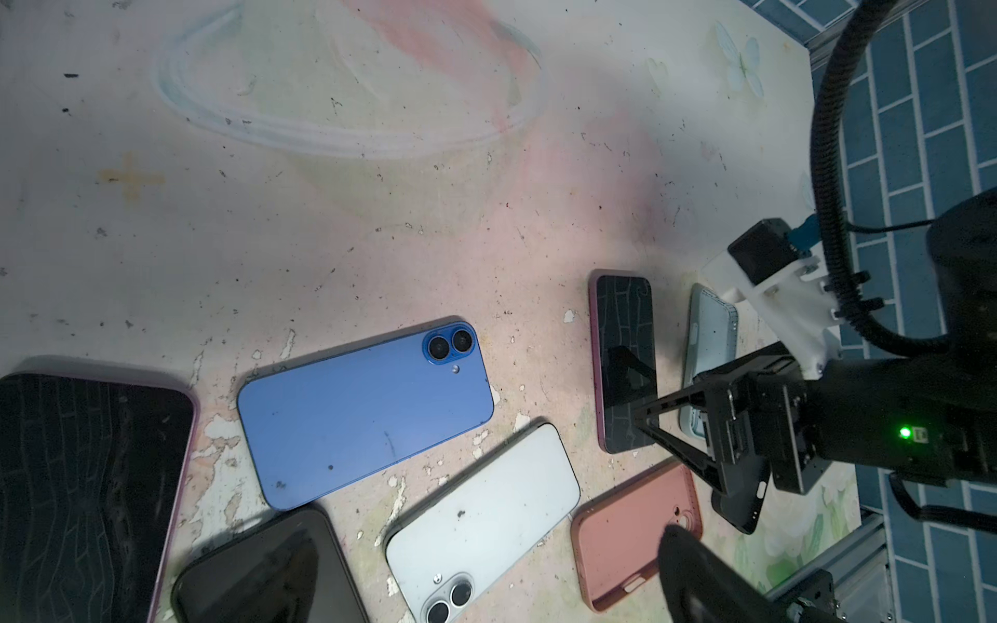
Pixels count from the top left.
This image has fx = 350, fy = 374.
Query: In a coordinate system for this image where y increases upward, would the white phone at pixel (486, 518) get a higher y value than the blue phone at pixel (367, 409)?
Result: no
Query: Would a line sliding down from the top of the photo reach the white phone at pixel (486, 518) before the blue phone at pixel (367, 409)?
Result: no
